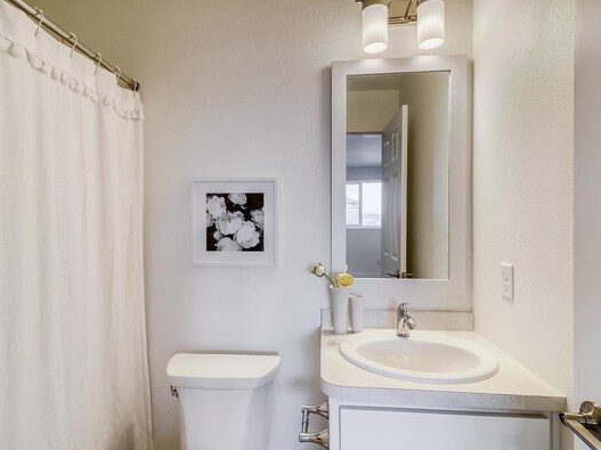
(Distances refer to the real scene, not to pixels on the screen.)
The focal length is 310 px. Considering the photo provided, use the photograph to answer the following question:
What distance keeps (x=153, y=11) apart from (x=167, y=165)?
0.72m

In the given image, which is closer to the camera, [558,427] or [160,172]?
[558,427]

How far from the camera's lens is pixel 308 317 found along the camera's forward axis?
1.38 metres

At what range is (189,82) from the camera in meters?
1.44

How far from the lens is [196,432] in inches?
46.4

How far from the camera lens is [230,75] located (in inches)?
56.0

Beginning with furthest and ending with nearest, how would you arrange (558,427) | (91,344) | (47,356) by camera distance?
1. (91,344)
2. (47,356)
3. (558,427)

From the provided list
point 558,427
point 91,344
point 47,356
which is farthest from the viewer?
point 91,344

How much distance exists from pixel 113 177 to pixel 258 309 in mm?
815

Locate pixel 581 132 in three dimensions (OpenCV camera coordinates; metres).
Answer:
(0.57, -0.19, 0.62)

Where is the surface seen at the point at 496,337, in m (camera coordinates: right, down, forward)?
(0.72, 0.42, 1.12)

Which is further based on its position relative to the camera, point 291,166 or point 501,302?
point 291,166

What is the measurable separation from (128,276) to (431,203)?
1.36 m

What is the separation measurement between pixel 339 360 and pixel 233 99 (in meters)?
1.18

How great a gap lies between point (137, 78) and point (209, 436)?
1.59 meters

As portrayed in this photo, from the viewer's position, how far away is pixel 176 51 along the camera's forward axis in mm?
1446

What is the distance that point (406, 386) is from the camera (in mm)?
847

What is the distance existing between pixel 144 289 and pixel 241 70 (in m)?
1.11

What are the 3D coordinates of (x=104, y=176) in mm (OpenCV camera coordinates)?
(-763, -190, 1207)

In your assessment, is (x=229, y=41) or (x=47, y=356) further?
(x=229, y=41)

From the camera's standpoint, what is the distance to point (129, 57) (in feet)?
4.81

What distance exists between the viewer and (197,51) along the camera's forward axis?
1.44 metres

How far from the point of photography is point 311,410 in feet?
3.65
